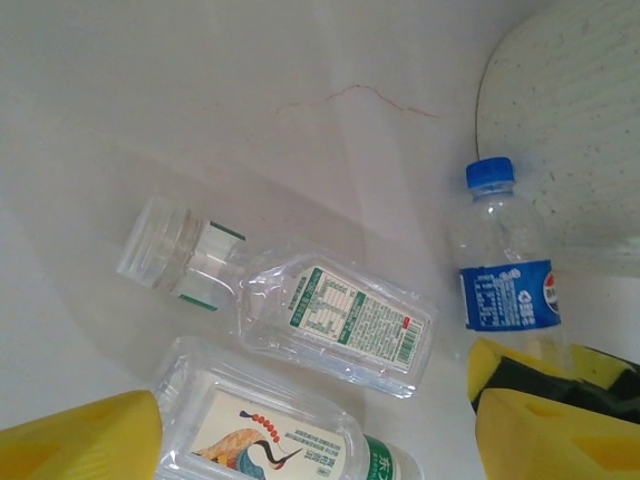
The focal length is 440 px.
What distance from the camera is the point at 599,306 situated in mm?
402

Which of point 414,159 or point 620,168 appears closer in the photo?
point 620,168

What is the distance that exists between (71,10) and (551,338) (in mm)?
320

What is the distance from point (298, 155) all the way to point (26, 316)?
164 millimetres

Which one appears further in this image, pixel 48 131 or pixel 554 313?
pixel 554 313

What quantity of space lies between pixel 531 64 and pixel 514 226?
11.0cm

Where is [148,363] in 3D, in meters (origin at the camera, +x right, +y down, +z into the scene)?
(-0.087, 0.063, 0.219)

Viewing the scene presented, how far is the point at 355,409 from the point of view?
0.28m

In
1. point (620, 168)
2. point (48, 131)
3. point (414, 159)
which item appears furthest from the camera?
point (414, 159)

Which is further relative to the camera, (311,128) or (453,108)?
(453,108)

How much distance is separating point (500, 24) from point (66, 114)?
1.055ft

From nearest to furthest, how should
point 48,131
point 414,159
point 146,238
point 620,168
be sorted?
point 146,238 < point 48,131 < point 620,168 < point 414,159

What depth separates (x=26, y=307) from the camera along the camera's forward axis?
19.6 cm

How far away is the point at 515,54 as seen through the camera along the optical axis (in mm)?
319

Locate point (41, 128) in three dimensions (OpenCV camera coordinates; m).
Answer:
(-0.131, -0.052, 0.203)

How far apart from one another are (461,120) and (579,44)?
0.09 meters

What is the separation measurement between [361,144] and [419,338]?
5.12 inches

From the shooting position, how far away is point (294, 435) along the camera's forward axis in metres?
0.19

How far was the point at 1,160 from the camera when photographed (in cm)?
19.5

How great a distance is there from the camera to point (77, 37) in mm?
212

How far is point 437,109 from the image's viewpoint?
317 mm

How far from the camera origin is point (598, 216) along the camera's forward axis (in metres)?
0.27

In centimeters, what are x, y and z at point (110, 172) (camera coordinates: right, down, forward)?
(-10.4, -3.4, 21.6)
